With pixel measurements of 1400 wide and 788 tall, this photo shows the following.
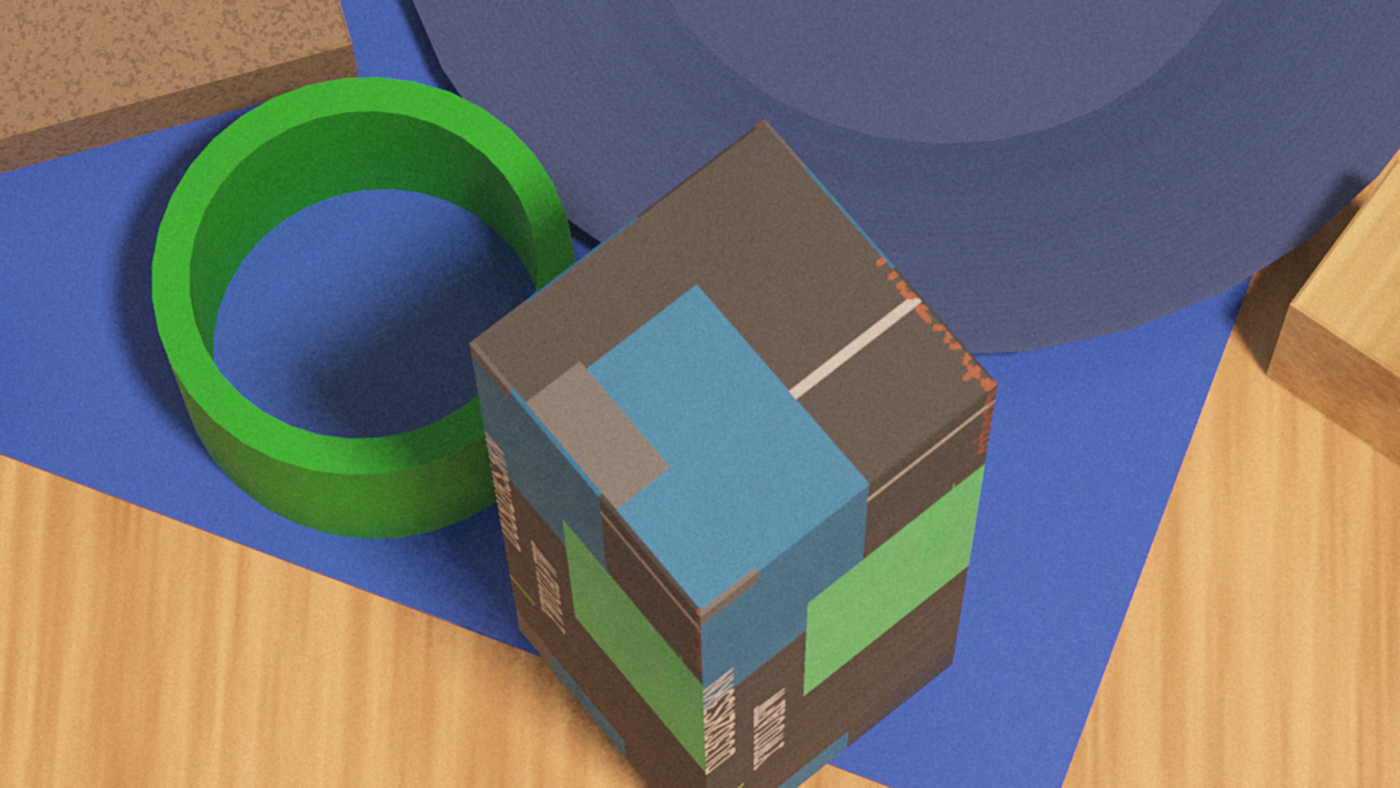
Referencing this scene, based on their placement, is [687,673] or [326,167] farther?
[326,167]

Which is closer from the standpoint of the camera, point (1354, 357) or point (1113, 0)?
point (1354, 357)

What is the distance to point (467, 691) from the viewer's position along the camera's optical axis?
40.07 inches

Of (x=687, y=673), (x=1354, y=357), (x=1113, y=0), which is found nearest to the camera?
(x=687, y=673)

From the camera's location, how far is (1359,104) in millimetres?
1044

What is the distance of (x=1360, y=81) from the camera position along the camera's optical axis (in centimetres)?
104.6

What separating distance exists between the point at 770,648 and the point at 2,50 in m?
0.271

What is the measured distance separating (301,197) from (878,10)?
141mm

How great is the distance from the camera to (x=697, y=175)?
2.771 feet

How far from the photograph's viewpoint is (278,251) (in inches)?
41.32

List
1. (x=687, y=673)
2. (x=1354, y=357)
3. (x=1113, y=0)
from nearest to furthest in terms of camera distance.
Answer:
(x=687, y=673), (x=1354, y=357), (x=1113, y=0)

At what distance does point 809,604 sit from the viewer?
34.27 inches

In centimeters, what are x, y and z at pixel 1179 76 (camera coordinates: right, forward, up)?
(11.0, 105.5, 7.3)

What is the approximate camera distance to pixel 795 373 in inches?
32.76

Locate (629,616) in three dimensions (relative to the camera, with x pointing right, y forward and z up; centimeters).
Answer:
(-1.4, 88.3, -4.3)

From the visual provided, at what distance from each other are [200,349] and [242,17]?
0.307ft

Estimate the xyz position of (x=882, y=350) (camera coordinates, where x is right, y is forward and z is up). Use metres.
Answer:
(0.033, 0.833, 0.008)

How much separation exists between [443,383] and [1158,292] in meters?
0.163

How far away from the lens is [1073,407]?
40.77 inches

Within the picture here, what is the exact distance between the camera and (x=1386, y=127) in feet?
3.414

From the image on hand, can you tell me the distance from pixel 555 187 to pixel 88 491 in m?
0.126

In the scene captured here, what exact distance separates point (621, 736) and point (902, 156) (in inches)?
6.05

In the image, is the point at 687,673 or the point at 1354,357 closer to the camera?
the point at 687,673
